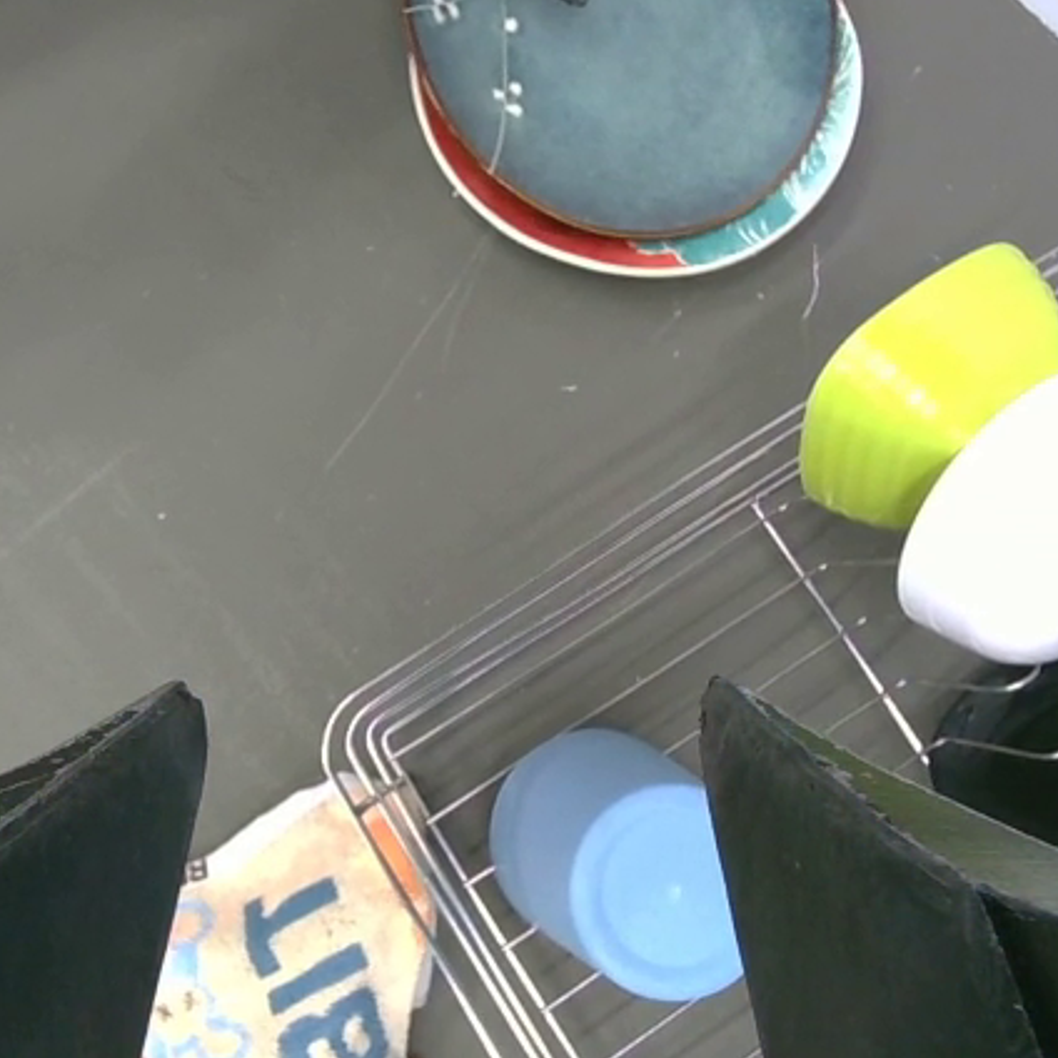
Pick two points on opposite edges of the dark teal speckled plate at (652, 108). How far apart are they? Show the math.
Physical span ≈ 18.4 cm
Edges: (437, 101), (824, 101)
Span in the image = 824 − 437 = 387 px
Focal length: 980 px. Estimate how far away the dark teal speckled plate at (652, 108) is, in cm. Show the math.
Depth = focal length × physical span ÷ span in the image = 980 × 18.4 ÷ 387 = 46.6 cm
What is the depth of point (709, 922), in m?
0.28
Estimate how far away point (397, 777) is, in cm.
42.6
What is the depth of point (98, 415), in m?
0.45
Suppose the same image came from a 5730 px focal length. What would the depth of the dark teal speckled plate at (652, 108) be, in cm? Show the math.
Depth = focal length × physical span ÷ span in the image = 5730 × 18.4 ÷ 387 = 272.4 cm
